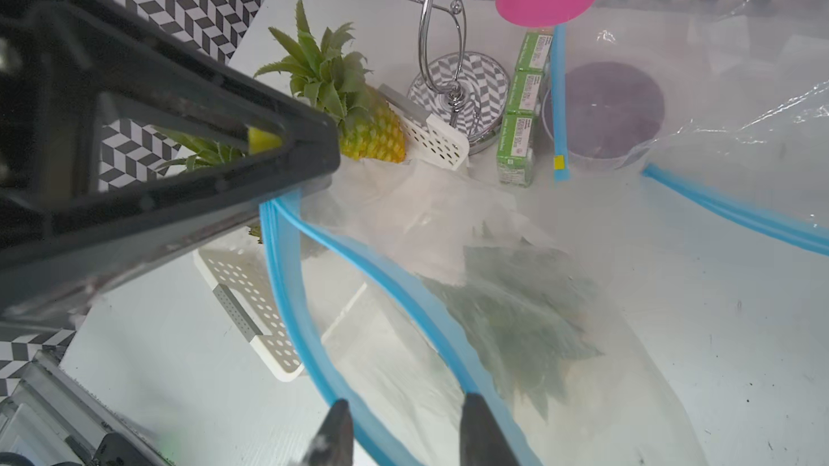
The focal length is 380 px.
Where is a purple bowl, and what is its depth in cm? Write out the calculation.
Location: (603, 110)
Opposite edges: (614, 61), (616, 158)
Span in pixels = sqrt((616 - 614)^2 + (158 - 61)^2) = 97 px
Real span: about 9.8 cm
Distance = focal length * real span / span in pixels = 380 * 9.8 / 97 = 38.4 cm
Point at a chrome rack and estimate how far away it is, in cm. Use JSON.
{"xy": [456, 92], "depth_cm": 48.2}
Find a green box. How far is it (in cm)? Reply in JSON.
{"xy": [521, 110], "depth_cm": 41.1}
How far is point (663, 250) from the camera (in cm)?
35.3
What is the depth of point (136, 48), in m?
0.081
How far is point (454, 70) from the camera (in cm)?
50.5
